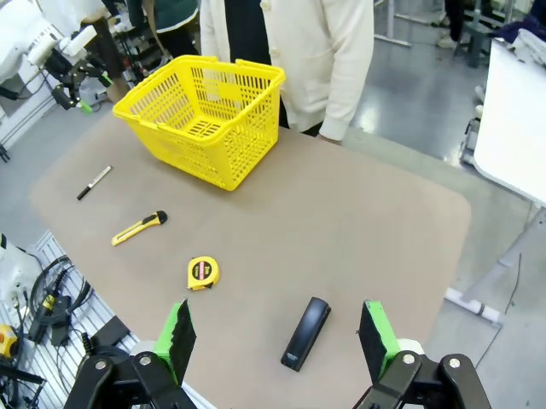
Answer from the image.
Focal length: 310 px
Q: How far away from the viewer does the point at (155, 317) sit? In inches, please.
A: Its depth is about 20.8 inches.
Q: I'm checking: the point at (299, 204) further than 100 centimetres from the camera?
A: nope
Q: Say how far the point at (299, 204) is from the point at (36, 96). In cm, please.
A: Roughly 430.9 centimetres.
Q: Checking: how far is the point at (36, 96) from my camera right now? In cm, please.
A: I'd estimate 303.8 centimetres.
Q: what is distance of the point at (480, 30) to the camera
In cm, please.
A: That's 217.7 centimetres.
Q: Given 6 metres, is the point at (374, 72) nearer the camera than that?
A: yep
